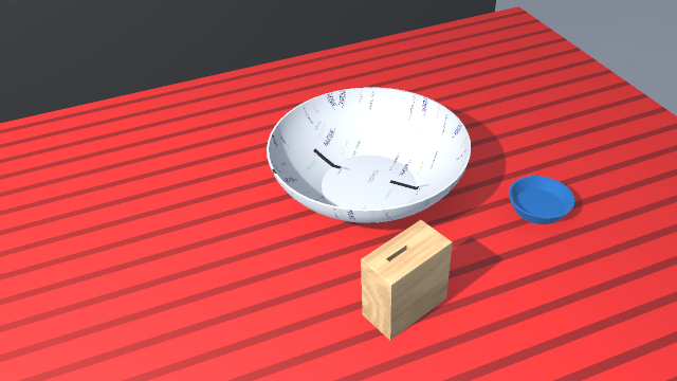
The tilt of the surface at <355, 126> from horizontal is 42 degrees.
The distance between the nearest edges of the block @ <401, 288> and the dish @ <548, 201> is 11.6 centimetres.
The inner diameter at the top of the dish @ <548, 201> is 5.5 centimetres.
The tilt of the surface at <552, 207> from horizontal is 0 degrees.
